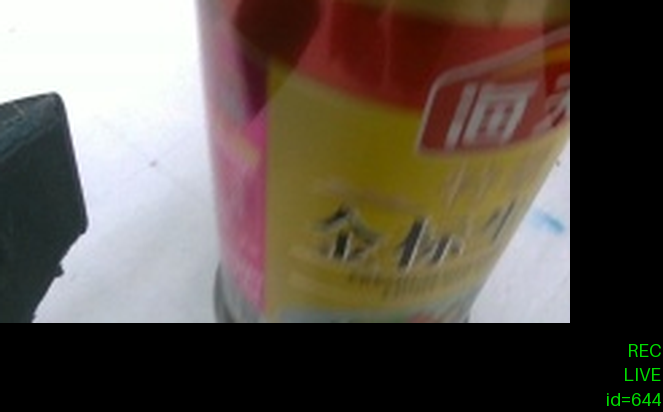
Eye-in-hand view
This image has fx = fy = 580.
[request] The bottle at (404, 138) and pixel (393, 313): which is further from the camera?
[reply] pixel (393, 313)
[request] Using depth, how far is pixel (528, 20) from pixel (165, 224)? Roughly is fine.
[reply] ~6 in
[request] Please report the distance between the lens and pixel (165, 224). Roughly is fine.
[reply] ~7 in
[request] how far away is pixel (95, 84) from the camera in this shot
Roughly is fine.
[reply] ~9 in
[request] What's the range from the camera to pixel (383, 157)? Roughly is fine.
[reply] ~3 in
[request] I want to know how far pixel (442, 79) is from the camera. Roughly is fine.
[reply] ~3 in
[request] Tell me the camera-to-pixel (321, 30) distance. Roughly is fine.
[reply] ~3 in
